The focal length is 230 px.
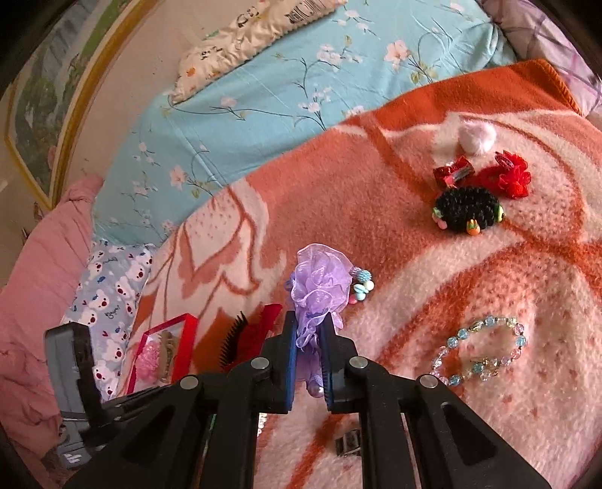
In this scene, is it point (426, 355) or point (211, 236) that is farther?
point (211, 236)

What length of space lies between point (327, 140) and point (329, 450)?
0.458 metres

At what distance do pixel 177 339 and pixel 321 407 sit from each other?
0.332 meters

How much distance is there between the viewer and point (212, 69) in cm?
35.1

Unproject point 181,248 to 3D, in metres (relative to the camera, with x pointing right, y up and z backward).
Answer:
(-0.343, 0.026, -0.576)

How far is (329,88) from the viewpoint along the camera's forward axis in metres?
0.376

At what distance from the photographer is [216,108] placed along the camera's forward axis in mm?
399

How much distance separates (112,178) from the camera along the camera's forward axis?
0.503 m

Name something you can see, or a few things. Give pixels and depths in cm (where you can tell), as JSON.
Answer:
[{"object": "pale patterned pillow", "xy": [248, 34]}, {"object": "pink quilt", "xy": [34, 285]}, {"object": "light blue sheet", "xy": [285, 87], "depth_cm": 37.8}, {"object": "blue cushion", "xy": [109, 296], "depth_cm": 52.3}, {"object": "frilly purple organza scrunchie", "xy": [320, 289], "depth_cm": 11.8}]

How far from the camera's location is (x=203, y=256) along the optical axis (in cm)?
50.4

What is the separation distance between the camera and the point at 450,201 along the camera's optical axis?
18.2cm

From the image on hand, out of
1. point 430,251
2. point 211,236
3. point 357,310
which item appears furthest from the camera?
point 211,236

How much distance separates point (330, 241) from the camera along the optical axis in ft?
0.980

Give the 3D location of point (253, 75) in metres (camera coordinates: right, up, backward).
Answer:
(-0.107, 0.377, -0.361)

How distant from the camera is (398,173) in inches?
10.80

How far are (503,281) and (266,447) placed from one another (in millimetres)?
251

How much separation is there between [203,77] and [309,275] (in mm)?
525

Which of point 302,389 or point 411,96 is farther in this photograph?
point 411,96
